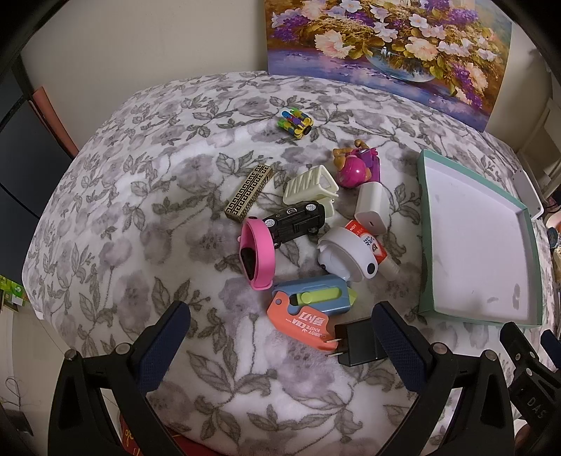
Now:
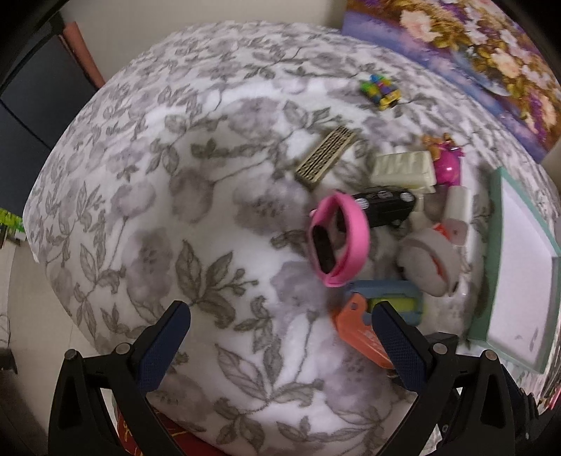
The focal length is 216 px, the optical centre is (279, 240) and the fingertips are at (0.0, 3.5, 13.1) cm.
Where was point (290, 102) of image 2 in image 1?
[222, 155]
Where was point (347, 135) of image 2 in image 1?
[264, 171]
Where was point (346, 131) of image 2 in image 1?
[263, 168]
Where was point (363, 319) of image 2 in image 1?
[288, 311]
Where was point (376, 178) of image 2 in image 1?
[286, 199]
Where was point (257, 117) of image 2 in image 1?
[198, 173]
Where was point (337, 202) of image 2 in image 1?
[249, 227]
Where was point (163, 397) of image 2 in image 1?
[155, 404]
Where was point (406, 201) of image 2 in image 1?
[310, 211]
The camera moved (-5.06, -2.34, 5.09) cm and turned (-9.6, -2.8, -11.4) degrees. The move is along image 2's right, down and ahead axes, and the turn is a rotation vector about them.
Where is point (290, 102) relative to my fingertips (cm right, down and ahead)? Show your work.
Match in image 1: (222, 155)
Lens distortion: too large to triangulate
Estimated depth ≈ 20.6 cm
Right of the camera ≈ 1.3 cm
Down from the camera ≈ -15.5 cm
Offset = (right, down, depth) − fingertips = (1.3, -15.5, 20.6) − (0.0, 3.5, 13.1) = (1.3, -19.0, 7.5) cm
Would the fingertips close on that exact spot? no
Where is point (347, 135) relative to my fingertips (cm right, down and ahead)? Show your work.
Match in image 1: (264, 171)
Lens distortion: too large to triangulate
Estimated depth ≈ 18.2 cm
Right of the camera ≈ 6.6 cm
Down from the camera ≈ -10.1 cm
Offset = (right, down, depth) − fingertips = (6.6, -10.1, 18.2) − (0.0, 3.5, 13.1) = (6.6, -13.6, 5.1) cm
Would the fingertips close on that exact spot? no
